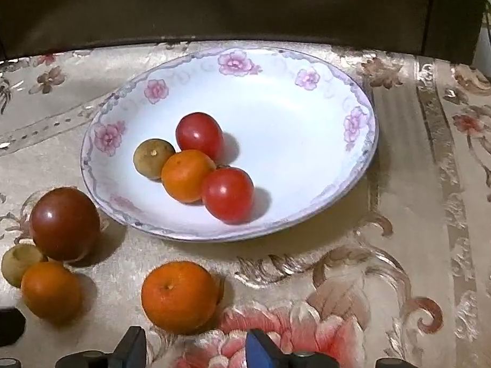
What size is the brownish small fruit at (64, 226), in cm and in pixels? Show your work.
Actual span: about 4.1 cm
Opposite edges: (64, 187), (64, 261)
Span in pixels = 261 - 187 = 74 px
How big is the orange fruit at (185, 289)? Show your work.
Actual span: about 3.4 cm
Opposite edges: (152, 323), (206, 269)
Span in pixels = sqrt((206 - 152)^2 + (323 - 269)^2) = 76 px
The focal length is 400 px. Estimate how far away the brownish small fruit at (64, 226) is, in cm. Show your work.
Depth = focal length * actual span / span in pixels = 400 * 4.1 / 74 = 22.2 cm
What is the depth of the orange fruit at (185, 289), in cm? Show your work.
Depth = focal length * actual span / span in pixels = 400 * 3.4 / 76 = 17.9 cm
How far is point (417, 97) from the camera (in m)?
0.259
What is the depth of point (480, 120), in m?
0.234
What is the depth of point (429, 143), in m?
0.229
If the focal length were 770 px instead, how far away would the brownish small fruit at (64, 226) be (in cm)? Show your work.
Depth = focal length * actual span / span in pixels = 770 * 4.1 / 74 = 42.7 cm
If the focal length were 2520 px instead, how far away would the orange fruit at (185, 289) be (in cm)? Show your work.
Depth = focal length * actual span / span in pixels = 2520 * 3.4 / 76 = 112.7 cm
